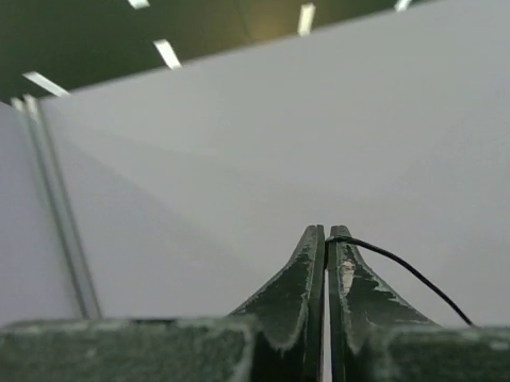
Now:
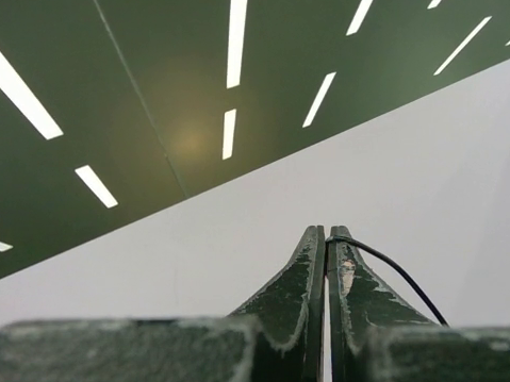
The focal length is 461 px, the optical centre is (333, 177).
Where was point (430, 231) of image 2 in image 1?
[481, 118]
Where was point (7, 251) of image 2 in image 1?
hidden
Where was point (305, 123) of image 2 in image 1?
hidden
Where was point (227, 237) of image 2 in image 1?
[284, 88]
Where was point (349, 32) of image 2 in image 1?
out of view
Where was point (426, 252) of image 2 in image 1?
[472, 138]
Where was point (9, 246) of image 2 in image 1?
hidden
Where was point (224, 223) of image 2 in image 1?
[283, 74]
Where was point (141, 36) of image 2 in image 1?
out of view
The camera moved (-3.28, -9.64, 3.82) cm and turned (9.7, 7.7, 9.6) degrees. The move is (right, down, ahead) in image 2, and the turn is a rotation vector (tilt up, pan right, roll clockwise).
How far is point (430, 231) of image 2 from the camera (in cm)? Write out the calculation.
Same point in image 1: (481, 118)
Lens distortion: small
Without the rotation = (481, 118) rotated by (-9.7, -7.7, -9.6) degrees = (409, 179)
Parallax in y = 179 - 231 = -52 px
Pixels from centre = 179 - 177 = 2 px
Depth = (focal length * move down - pixels from centre * move ahead) / parallax = (461 * (-9.64) - 2 * 3.82) / (-52) = (-4444.04 - 7.64) / (-52) = -4451.68 / (-52) = 85.6 cm
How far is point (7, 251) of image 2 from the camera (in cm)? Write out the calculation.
Same point in image 1: hidden, so can't triangulate
Depth by eye ≈ 322.1 cm
